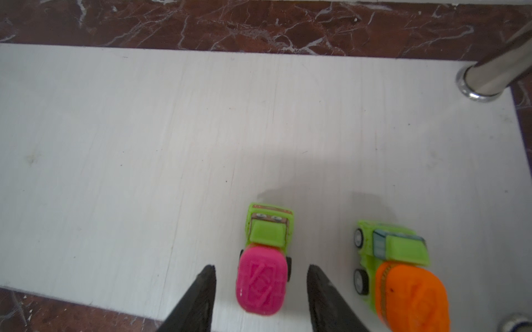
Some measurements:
> Is it more than 4 inches in a straight line from the gripper's fingertips to the orange-and-green car located at <403, 273>? Yes or no?
no
> The pink-and-green car located at <263, 270> is where the orange-and-green car located at <403, 273> has to end up. Which way does it move, left or right?
left
